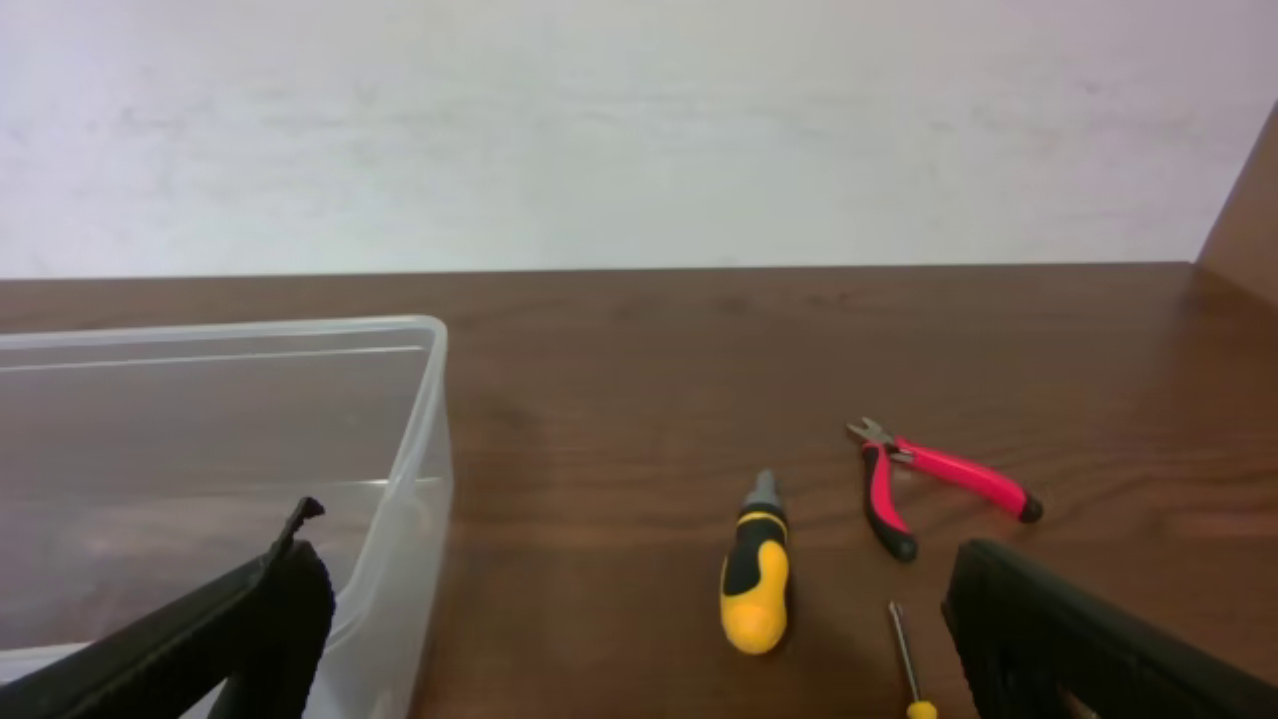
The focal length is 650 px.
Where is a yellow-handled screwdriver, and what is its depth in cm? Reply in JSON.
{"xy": [755, 566], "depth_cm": 27.3}
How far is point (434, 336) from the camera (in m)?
0.301
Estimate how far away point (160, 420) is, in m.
0.316
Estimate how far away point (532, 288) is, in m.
0.584
